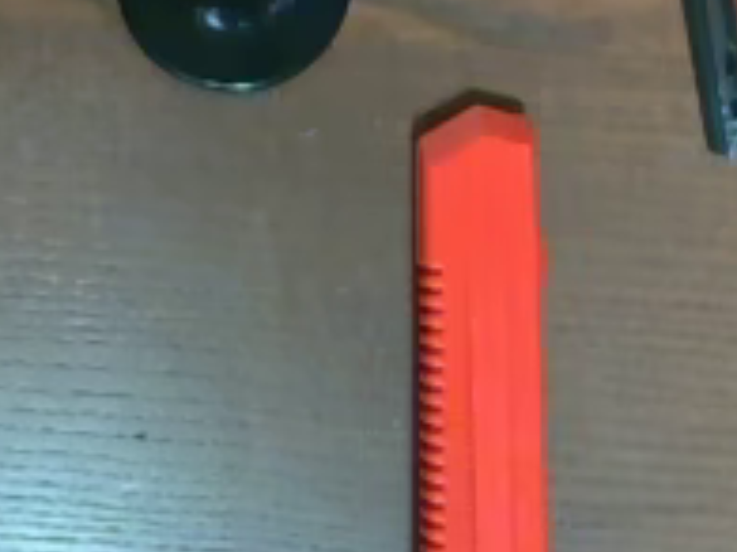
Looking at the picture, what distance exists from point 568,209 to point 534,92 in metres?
0.026

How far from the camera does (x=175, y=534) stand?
266 mm

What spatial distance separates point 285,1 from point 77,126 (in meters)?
0.052

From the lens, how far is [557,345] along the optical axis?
0.277 meters

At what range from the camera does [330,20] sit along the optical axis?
246 millimetres

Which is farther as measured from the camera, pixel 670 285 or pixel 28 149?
pixel 670 285

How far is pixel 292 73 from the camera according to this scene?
24.7cm

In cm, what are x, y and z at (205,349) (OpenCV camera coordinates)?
(-3.5, 1.6, 26.3)

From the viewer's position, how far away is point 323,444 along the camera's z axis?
270 millimetres

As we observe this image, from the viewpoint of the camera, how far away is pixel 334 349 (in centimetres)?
26.8

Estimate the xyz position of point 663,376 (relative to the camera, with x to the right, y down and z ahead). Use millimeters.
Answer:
(61, 21, 281)

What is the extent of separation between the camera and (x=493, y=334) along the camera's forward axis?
26.3 centimetres

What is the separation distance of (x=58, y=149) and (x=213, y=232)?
3.7cm

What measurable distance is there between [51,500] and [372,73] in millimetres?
115

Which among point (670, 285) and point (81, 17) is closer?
point (81, 17)

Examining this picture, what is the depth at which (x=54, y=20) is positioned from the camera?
0.251 m

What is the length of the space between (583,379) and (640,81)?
0.212 feet

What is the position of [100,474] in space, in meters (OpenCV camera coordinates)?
(-0.058, 0.043, 0.262)

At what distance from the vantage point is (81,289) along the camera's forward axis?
25.8cm

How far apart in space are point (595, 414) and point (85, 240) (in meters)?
0.116
